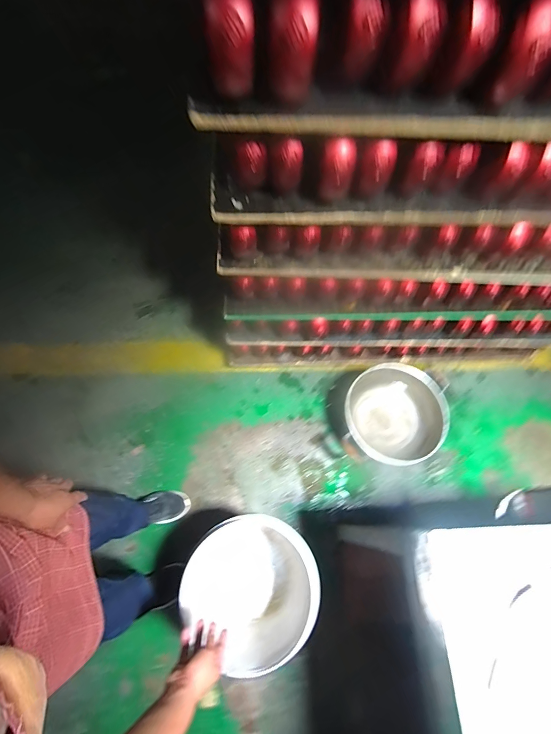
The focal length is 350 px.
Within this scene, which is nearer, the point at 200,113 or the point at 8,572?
the point at 8,572

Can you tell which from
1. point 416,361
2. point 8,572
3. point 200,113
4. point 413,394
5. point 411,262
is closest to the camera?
point 8,572

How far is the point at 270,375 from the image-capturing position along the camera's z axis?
1.378m

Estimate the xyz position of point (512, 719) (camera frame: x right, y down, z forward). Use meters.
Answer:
(0.329, 0.490, 0.483)

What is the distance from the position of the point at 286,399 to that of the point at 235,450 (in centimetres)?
27.3

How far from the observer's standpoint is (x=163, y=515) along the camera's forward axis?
1.127 m

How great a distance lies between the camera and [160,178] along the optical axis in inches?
53.91

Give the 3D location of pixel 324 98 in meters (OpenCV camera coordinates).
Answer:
(0.071, -0.393, 0.509)

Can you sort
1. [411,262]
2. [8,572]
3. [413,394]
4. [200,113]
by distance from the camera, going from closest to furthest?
[8,572]
[200,113]
[411,262]
[413,394]

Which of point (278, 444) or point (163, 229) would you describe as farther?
point (163, 229)

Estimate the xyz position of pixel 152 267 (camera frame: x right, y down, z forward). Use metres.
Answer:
(-0.535, -0.433, 1.509)

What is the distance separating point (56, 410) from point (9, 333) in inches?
16.46

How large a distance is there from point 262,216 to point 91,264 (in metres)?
1.089

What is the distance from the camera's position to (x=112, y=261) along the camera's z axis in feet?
4.798

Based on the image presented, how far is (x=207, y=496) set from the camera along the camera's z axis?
1212mm

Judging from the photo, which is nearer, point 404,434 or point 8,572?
point 8,572

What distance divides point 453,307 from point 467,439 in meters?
0.583

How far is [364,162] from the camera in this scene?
1.909ft

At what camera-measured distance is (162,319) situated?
1478 mm

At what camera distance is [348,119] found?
50.0 cm

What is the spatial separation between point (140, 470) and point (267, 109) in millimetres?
1112

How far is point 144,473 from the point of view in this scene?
1207 mm

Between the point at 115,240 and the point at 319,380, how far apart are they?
101.8cm
